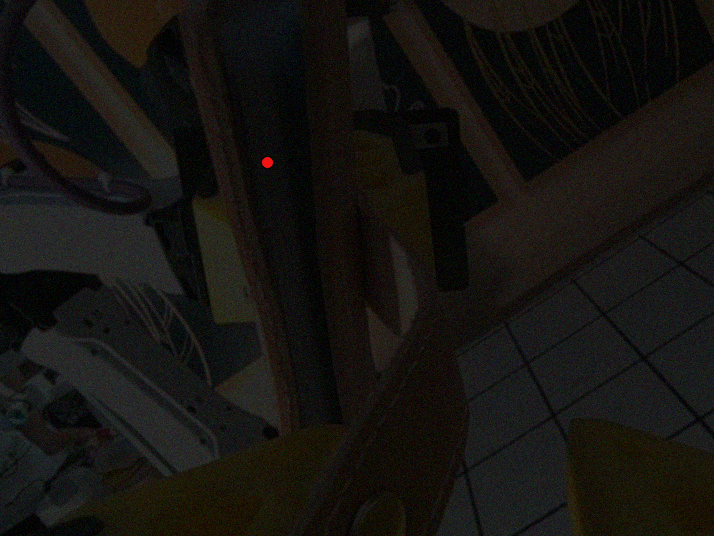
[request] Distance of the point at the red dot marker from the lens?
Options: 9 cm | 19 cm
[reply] 9 cm
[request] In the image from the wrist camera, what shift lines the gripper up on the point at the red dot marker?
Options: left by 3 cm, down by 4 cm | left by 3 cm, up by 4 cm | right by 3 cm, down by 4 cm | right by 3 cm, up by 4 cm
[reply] left by 3 cm, up by 4 cm
